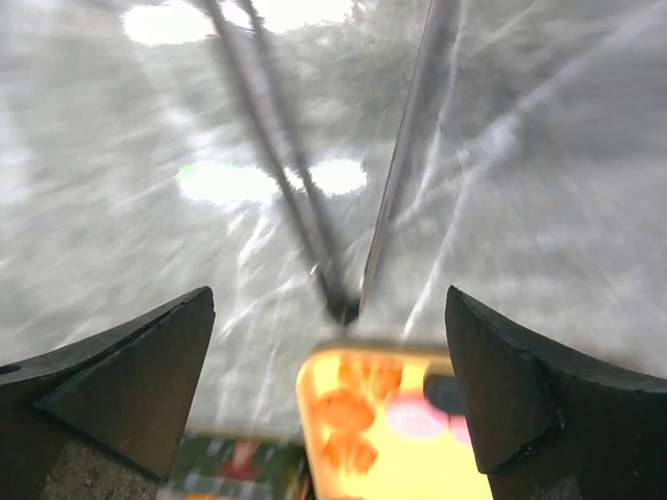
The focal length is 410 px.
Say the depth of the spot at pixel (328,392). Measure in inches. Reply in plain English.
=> Approximately 11.4 inches.
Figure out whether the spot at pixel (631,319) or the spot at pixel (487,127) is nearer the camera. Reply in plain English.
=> That would be the spot at pixel (487,127).
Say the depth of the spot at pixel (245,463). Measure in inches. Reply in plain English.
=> Maybe 12.7 inches.
